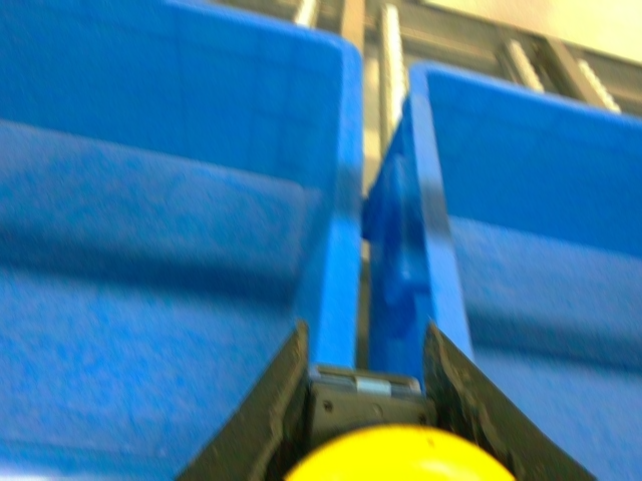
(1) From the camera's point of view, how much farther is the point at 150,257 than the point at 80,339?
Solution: 0.053 m
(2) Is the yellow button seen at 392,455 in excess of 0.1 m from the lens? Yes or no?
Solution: No
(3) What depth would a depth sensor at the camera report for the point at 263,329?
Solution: 0.329 m
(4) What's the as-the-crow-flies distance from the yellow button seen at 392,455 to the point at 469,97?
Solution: 0.346 m
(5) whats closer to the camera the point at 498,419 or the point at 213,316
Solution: The point at 498,419
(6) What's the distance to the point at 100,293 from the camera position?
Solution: 0.320 m
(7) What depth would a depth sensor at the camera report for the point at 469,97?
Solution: 0.346 m
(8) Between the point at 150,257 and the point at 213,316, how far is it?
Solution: 0.079 m
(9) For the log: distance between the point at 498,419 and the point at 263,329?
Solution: 0.274 m
